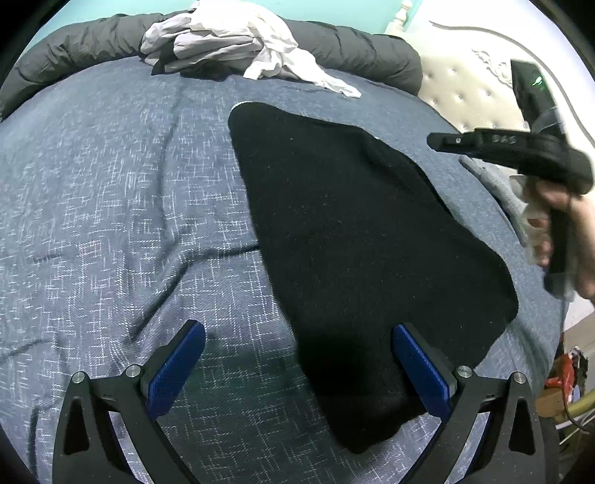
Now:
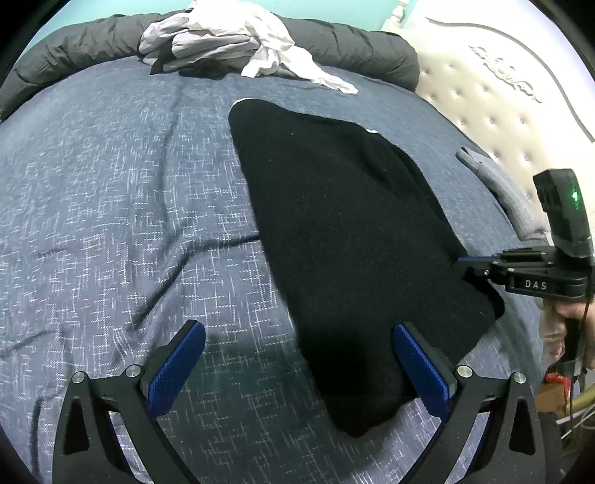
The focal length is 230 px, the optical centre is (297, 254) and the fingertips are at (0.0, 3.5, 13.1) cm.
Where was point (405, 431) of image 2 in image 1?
[408, 444]
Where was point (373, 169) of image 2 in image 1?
[378, 176]
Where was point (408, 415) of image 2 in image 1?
[411, 429]
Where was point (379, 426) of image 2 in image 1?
[382, 442]
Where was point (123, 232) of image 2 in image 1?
[120, 239]
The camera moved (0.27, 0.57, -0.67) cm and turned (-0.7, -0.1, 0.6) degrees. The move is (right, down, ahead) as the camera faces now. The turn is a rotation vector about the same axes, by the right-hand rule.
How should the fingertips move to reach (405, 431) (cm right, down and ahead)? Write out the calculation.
Same point in image 1: (408, 444)
Lens distortion: too large to triangulate
Depth by eye ≈ 11.9 cm
Right of the camera ≈ 8.1 cm
Down from the camera ≈ 13.3 cm
From the fingertips = (right, down, depth) - fingertips = (8.1, 13.3, 11.9) - (0.0, 3.5, 13.1) = (8.1, 9.8, -1.2) cm
Between the fingers? no
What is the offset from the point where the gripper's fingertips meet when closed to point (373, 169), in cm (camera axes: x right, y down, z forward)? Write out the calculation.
Same point in image 1: (378, 176)
Lens distortion: small
With the camera's turn undone = (378, 176) rotated by (0.7, 0.1, -0.6) degrees = (378, 172)
Parallax in x = 378 - 373 = 5 px, too small to triangulate
Depth by eye ≈ 21.6 cm
Right of the camera ≈ 7.8 cm
Down from the camera ≈ -8.7 cm
From the fingertips = (right, down, depth) - fingertips = (7.8, -8.7, 21.6) - (0.0, 3.5, 13.1) = (7.8, -12.2, 8.5) cm
Between the fingers? no
